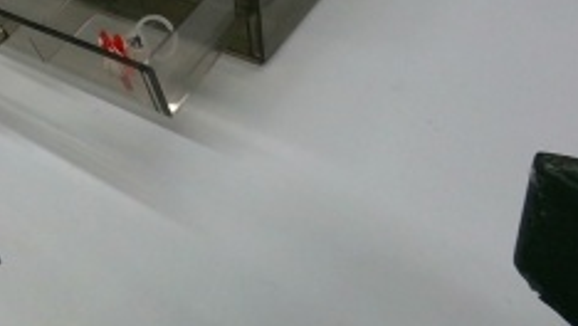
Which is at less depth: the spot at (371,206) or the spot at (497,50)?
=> the spot at (371,206)
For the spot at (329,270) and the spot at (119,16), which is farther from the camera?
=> the spot at (119,16)
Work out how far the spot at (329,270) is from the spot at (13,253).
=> 13.3 centimeters
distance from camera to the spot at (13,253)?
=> 21.9 centimeters
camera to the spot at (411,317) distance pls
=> 20.3 centimeters
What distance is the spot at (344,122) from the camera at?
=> 25.8 centimeters
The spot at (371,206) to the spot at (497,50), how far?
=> 11.4 centimeters
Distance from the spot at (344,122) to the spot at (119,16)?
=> 15.2 centimeters
